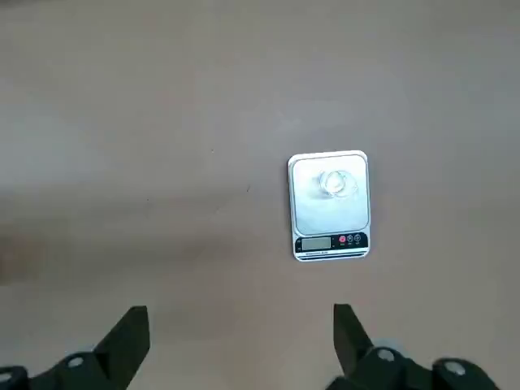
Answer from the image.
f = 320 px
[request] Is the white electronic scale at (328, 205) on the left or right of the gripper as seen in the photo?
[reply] right
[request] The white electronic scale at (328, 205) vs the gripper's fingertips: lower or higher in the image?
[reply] higher
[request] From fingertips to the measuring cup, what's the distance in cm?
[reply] 44.1
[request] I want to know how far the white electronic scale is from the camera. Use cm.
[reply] 57.7
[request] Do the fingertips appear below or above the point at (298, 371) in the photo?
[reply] above
